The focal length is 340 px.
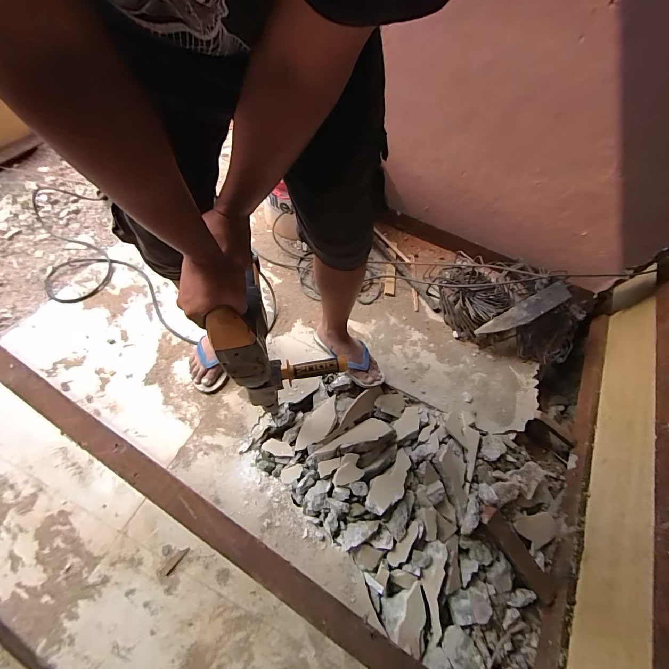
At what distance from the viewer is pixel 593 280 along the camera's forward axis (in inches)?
44.07

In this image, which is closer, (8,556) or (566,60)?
(8,556)

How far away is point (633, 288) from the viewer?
124.5 cm

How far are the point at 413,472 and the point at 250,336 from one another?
22.96 inches

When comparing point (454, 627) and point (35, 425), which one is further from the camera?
point (35, 425)

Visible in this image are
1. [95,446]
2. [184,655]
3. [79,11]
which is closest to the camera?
[79,11]

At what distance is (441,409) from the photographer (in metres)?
0.967

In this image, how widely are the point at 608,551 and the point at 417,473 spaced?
1.511 ft

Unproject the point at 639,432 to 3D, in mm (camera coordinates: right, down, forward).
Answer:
(784, 252, 875)

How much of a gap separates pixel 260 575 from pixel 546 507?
0.814m

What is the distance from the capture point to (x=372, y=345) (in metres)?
1.053

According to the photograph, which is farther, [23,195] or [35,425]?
[23,195]

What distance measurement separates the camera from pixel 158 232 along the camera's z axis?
0.354 meters

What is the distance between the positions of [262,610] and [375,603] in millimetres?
240

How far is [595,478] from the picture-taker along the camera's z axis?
917 mm

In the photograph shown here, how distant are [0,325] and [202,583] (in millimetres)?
917

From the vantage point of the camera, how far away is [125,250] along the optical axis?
1.154 meters

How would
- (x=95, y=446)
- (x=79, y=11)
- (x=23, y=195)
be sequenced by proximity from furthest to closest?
(x=23, y=195) > (x=95, y=446) > (x=79, y=11)

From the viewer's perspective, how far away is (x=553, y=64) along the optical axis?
0.787m

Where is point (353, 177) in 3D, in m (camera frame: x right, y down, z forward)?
(0.029, -0.233, 0.506)

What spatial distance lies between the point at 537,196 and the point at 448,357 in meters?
0.549

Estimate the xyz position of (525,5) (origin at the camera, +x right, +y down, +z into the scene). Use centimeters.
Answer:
(42.0, -72.4, 75.0)

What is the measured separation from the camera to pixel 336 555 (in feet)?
2.497
